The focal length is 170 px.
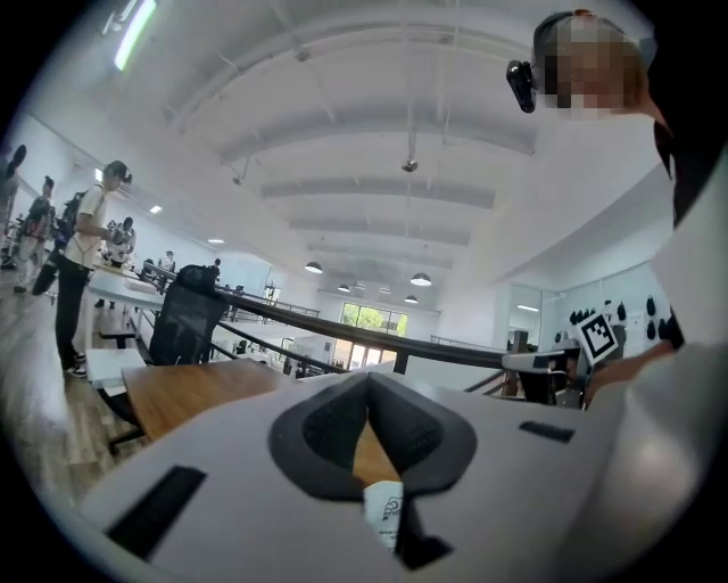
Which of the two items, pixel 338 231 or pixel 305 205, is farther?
pixel 338 231

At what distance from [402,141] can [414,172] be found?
0.682 m

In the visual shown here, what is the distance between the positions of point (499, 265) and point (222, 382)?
11.955 ft

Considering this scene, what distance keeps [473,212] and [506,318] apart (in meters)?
2.242

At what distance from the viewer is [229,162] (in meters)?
2.440

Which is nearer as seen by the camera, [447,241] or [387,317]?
[447,241]

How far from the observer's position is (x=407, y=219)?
3679 millimetres

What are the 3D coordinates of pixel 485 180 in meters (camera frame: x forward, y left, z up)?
(2.335, -2.118, 1.877)

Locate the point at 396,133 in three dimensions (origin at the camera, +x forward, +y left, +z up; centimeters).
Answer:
(182.6, -43.6, 207.4)

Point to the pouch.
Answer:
(387,508)

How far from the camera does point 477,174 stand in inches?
89.96

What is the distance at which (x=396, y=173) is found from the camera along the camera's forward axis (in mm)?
2764

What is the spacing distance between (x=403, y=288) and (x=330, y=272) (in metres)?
2.552

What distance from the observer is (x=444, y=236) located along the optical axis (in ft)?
13.660

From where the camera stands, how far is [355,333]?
2.655 ft

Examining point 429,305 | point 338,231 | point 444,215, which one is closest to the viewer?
point 444,215

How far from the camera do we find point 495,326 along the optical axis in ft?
8.919

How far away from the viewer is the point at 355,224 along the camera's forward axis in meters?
4.612
